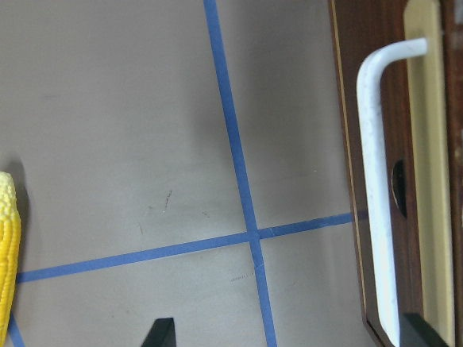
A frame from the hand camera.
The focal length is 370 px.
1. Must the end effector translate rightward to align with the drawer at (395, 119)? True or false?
True.
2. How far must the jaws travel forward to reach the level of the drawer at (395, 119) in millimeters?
59 mm.
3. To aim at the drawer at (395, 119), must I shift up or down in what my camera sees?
Up.
